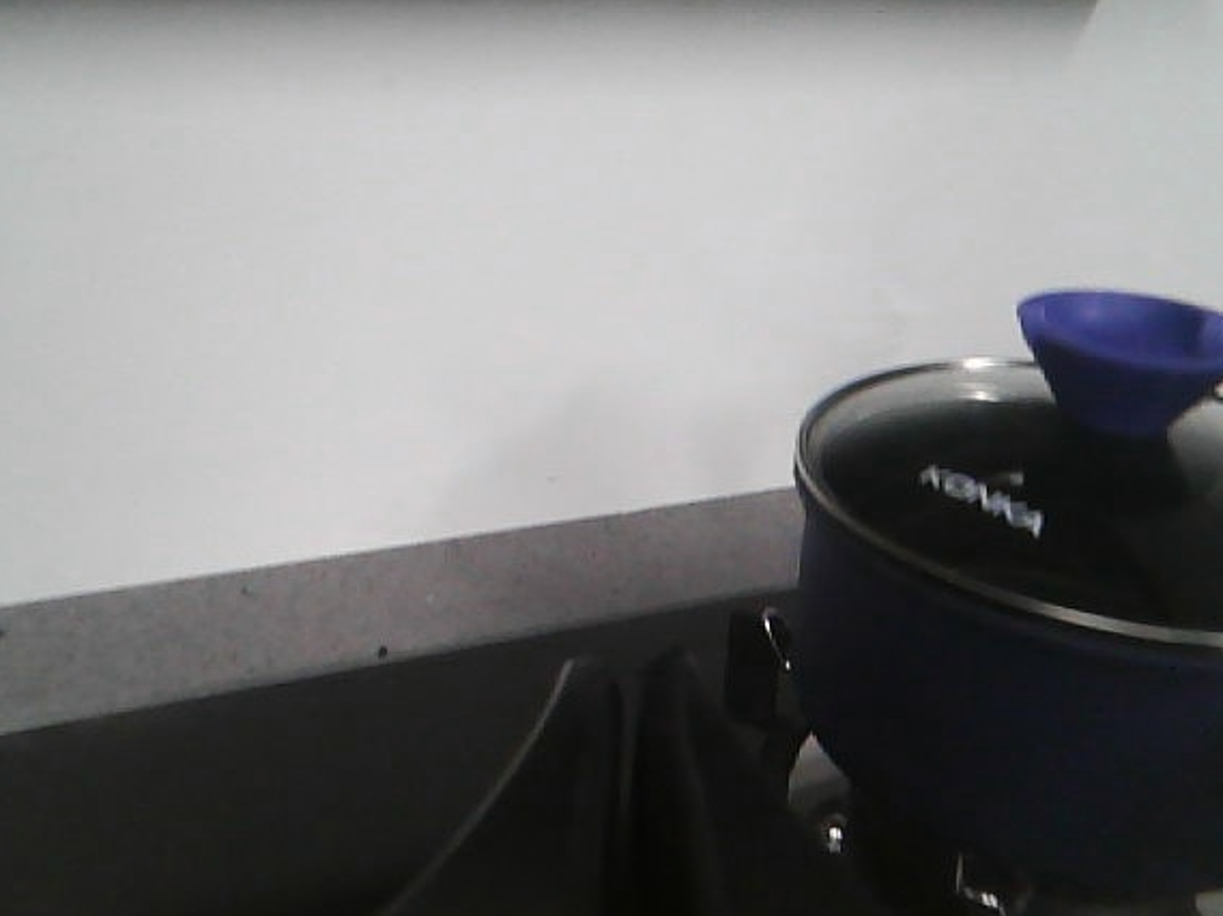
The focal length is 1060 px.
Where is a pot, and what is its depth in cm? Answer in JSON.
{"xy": [1054, 661], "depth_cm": 24.0}
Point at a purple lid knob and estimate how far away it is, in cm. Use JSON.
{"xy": [1127, 360], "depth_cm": 26.0}
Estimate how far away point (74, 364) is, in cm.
44.5
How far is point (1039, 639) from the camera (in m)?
0.239
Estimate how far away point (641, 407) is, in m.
0.548
